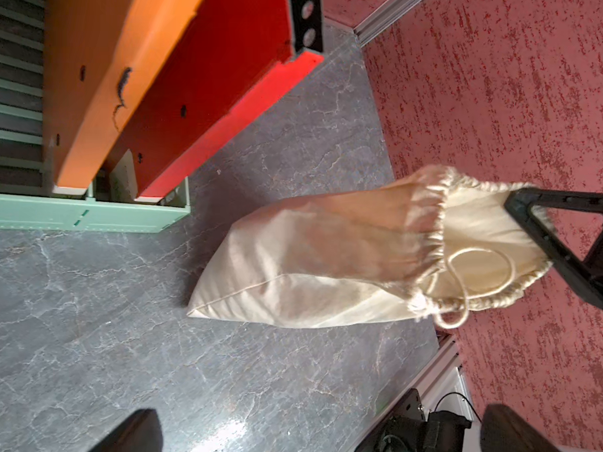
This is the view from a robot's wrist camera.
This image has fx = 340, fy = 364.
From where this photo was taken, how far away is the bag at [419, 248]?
8.8in
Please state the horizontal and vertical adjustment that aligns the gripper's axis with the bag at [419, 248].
2.6in to the right and 0.8in down
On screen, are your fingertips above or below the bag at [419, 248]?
below
